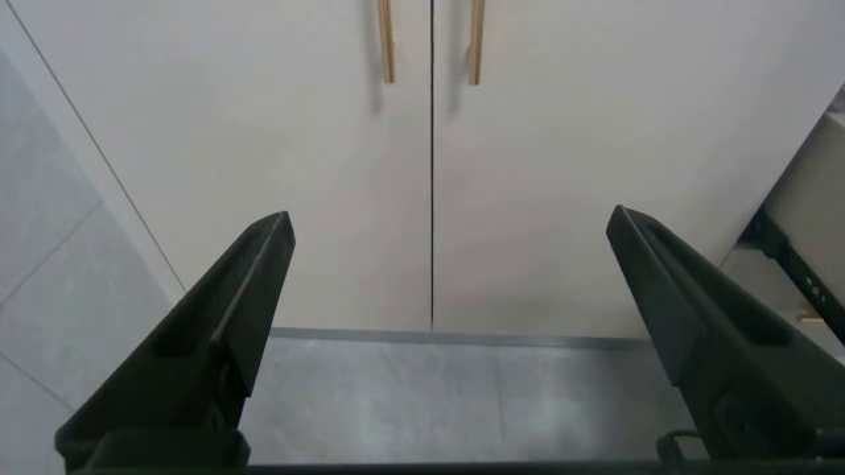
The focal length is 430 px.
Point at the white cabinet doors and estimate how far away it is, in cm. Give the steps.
Pixel: (568, 172)
Opposite edges: (435, 168), (783, 168)
Apparent span = 783 - 435 = 348 px
Physical span ~ 39.9 cm
Depth = focal length * physical span / apparent span = 430 * 39.9 / 348 = 49.3 cm
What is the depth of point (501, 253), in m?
0.594
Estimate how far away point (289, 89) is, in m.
0.441
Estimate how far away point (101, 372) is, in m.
0.550
